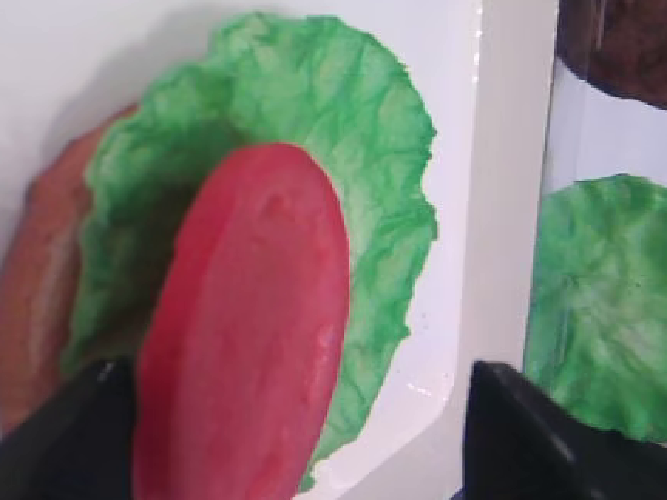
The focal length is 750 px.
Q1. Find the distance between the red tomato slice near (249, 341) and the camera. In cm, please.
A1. It's about 13.3 centimetres away.

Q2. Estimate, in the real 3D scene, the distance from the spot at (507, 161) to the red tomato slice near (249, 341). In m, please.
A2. Roughly 0.171 metres in a straight line.

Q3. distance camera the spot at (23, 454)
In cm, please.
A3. Looks like 8.6 centimetres.

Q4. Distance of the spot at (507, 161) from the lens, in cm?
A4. Estimated at 27.7 centimetres.

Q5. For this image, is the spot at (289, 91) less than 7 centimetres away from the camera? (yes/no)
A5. no

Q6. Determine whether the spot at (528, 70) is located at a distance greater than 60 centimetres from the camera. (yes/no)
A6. no

